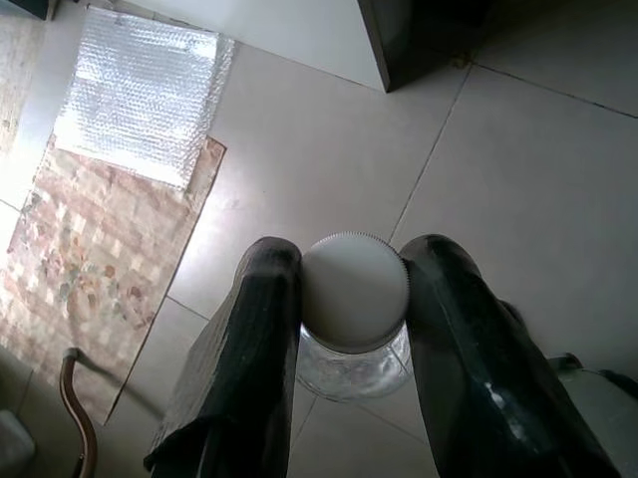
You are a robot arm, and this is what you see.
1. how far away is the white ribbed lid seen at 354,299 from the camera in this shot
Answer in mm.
Approx. 88 millimeters.
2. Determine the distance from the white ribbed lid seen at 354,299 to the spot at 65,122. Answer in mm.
Approx. 949 millimeters.
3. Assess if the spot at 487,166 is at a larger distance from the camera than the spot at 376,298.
Yes.
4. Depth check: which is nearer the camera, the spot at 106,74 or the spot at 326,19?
The spot at 326,19.
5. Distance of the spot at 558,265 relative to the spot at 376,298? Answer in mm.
Approx. 621 millimeters.
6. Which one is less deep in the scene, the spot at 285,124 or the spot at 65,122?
The spot at 285,124.
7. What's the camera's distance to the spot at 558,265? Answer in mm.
Approx. 604 millimeters.
